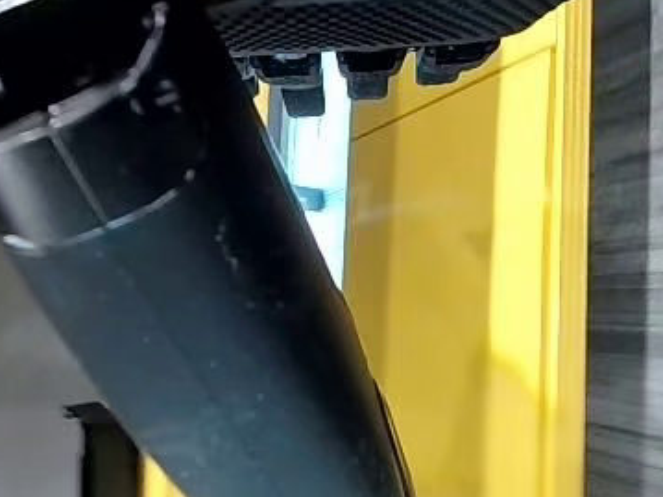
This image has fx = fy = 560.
Looking through the camera, the point at [261, 36] is about 8.2 cm away.
Looking through the camera, the point at [340, 464] is about 7.7 cm away.
Looking through the camera, the point at [274, 346] is about 6.6 cm away.
Looking through the camera, the point at [45, 207] is about 5.3 cm away.
Looking through the camera, the point at [300, 409] is about 7.1 cm away.
